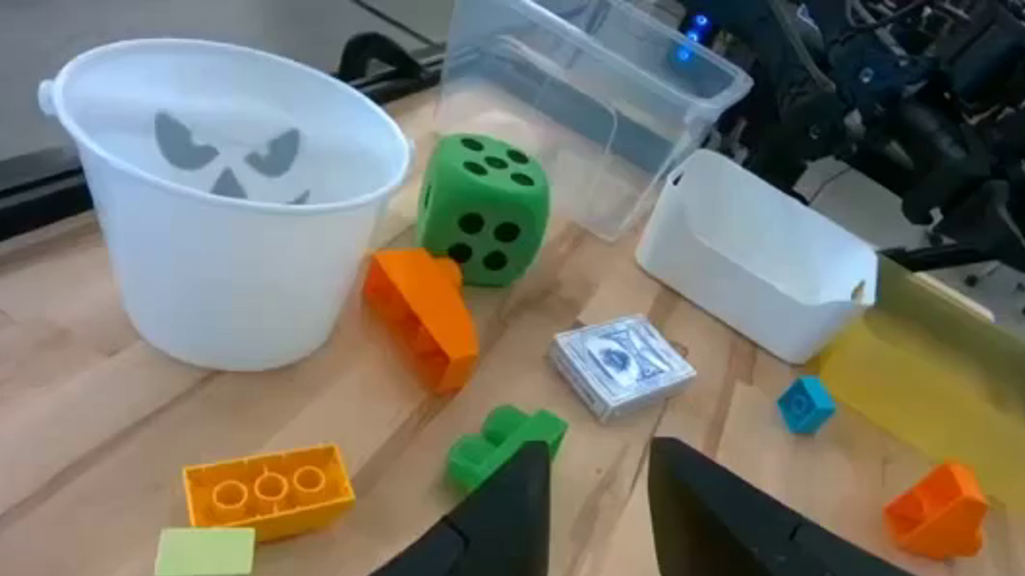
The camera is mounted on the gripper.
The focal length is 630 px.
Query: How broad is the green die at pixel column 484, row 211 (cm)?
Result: I'd put it at 8.3 cm.
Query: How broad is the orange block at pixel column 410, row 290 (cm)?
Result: Best guess: 4.8 cm.
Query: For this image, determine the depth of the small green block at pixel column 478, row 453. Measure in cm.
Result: Depth: 31.8 cm.
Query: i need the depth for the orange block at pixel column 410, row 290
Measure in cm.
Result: 37.6 cm from the camera.
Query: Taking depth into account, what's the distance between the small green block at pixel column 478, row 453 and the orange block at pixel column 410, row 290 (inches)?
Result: Around 4.5 in.
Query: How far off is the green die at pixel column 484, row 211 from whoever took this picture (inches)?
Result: 16.1 in from the camera.
